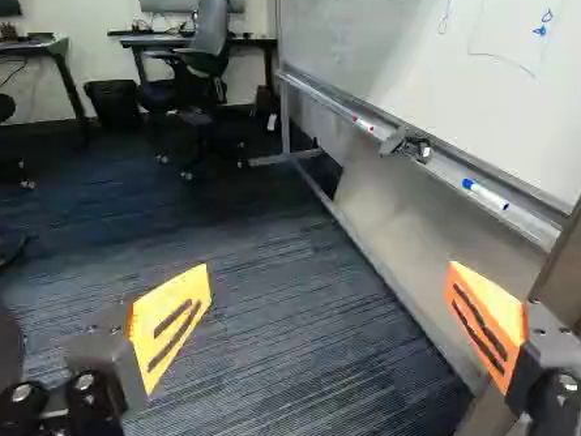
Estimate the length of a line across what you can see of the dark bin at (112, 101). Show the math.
Physical size ≈ 40.9 cm
Edge pixels: (111, 80), (114, 129)
Apparent size = √((114 - 111)² + (129 - 80)²) = 49 px
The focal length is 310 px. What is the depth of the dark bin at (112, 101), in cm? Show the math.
Distance from the camera = focal length × physical size / apparent size = 310 × 40.9 / 49 = 258.8 cm
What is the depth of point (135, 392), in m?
0.119
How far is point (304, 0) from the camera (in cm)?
141.8
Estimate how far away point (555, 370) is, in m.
0.112
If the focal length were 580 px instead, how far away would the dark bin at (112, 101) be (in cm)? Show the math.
Distance from the camera = focal length × physical size / apparent size = 580 × 40.9 / 49 = 484.1 cm
